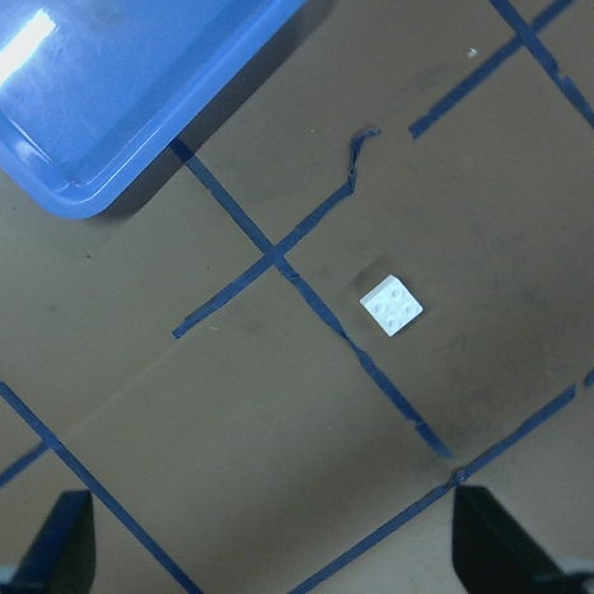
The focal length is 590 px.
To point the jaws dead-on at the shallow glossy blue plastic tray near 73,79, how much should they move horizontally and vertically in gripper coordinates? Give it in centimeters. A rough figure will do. Left 13 cm; up 18 cm
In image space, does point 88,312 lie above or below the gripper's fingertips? Above
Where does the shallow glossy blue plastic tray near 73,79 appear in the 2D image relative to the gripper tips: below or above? Above
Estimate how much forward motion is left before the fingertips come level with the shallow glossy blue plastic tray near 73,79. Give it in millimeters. 303 mm
